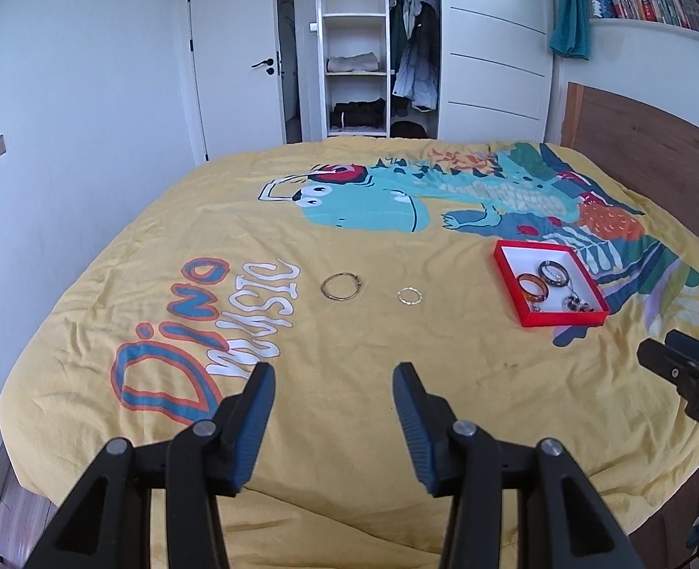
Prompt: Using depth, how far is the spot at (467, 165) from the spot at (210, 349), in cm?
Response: roughly 109 centimetres

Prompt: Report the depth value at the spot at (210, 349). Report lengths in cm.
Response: Looks like 41 centimetres.

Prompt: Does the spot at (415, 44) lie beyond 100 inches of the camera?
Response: No

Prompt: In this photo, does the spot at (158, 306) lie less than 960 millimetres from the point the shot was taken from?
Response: Yes

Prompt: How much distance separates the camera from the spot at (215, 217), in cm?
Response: Its depth is about 74 centimetres.

